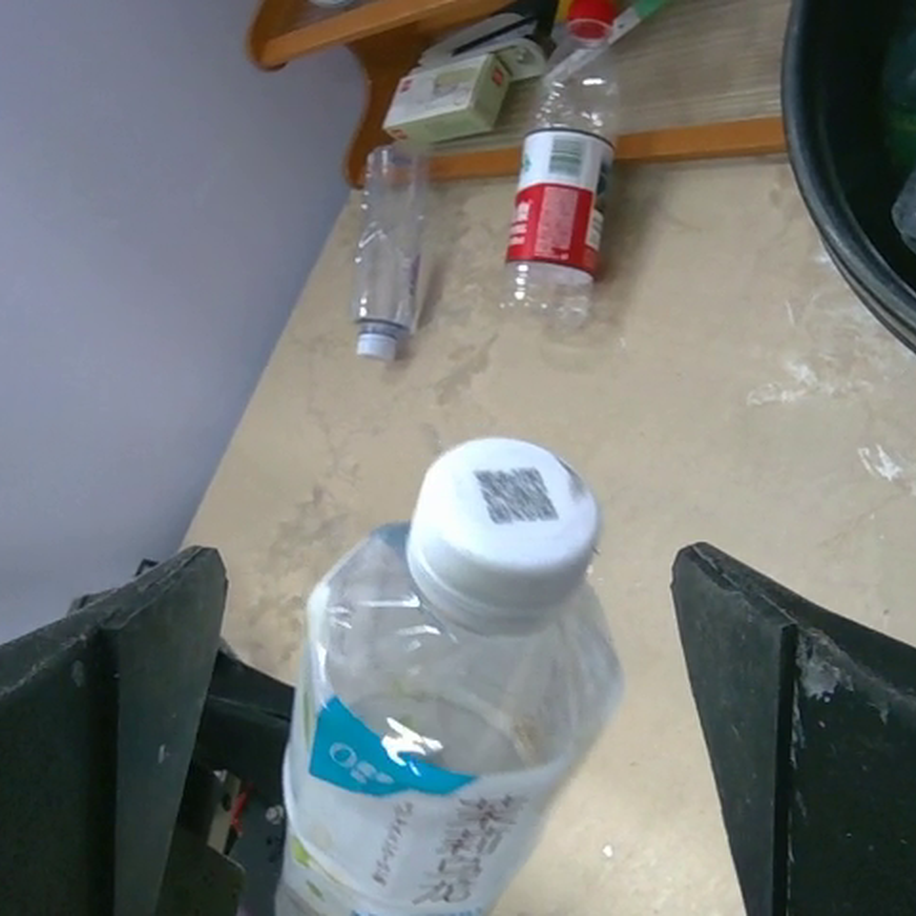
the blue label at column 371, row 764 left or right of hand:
left
